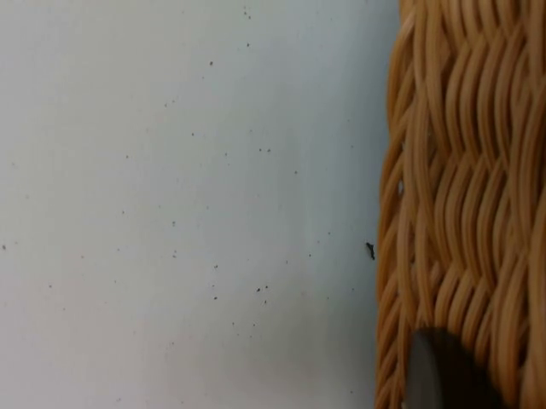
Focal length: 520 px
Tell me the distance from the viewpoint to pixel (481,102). Around 104 millimetres.
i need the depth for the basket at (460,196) Around 109 millimetres.
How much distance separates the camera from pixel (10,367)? Around 156 millimetres.
